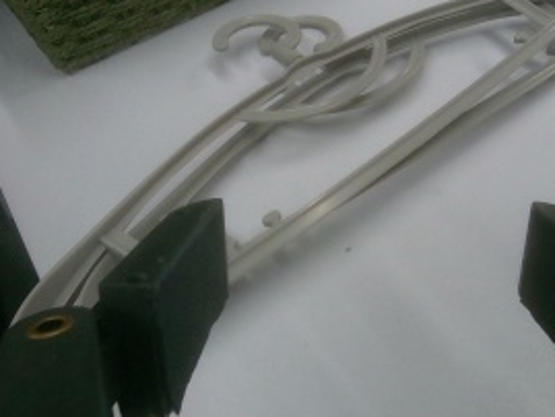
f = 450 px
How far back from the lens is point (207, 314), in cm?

It's roughly 9.1 centimetres from the lens.

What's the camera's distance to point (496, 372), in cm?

Looks like 18.5 centimetres.

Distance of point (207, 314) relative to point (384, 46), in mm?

Estimated: 274 millimetres.

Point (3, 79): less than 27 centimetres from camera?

No.

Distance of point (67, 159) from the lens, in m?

Roughly 0.308 metres from the viewpoint.

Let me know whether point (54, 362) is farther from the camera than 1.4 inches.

Yes.

